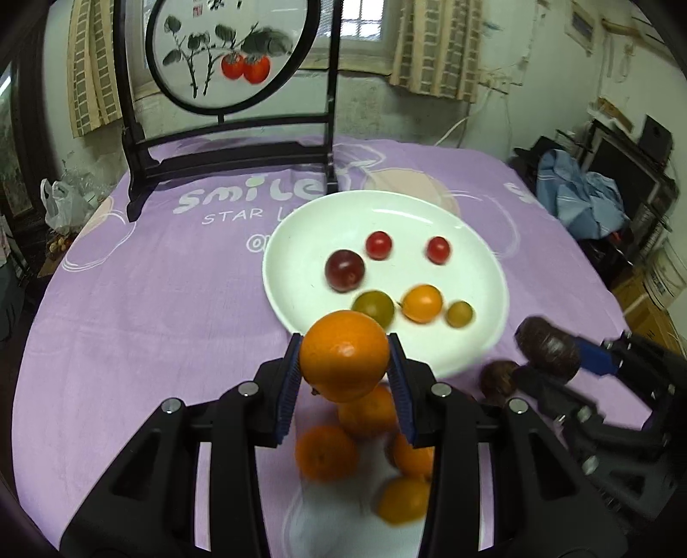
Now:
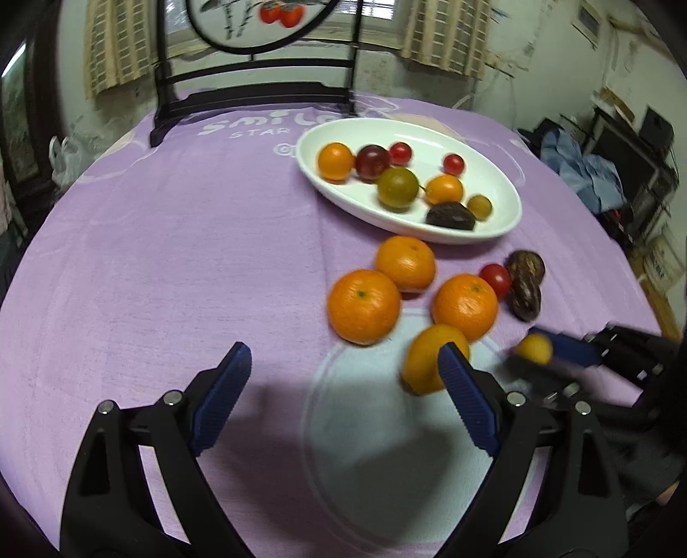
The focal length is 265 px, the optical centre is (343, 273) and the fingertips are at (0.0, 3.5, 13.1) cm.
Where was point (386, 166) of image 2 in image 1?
[360, 276]
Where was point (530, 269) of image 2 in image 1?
[504, 382]
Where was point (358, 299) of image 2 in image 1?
[318, 461]
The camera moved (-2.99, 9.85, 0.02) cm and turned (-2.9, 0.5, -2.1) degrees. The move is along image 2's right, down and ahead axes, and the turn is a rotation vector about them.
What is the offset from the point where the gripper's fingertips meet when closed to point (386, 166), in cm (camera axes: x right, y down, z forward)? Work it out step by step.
In image 1: (360, 276)
Lens distortion: too large to triangulate
Depth by eye ≈ 24.8 cm
Right of the camera ≈ 4.4 cm
Down from the camera ≈ -10.7 cm
Offset = (right, down, depth) - fingertips = (4.4, -10.7, 24.8) - (0.0, 3.5, 13.1) = (4.4, -14.2, 11.7) cm
If I closed now, would that point be between the fingertips? no
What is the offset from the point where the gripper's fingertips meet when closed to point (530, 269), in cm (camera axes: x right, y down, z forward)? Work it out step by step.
In image 1: (504, 382)
Lens distortion: too large to triangulate
Depth by eye ≈ 19.4 cm
Right of the camera ≈ 16.8 cm
Down from the camera ≈ -0.3 cm
Offset = (right, down, depth) - fingertips = (16.8, -0.3, 19.4) - (0.0, 3.5, 13.1) = (16.8, -3.8, 6.3) cm
If I closed now, would that point be between the fingertips? no
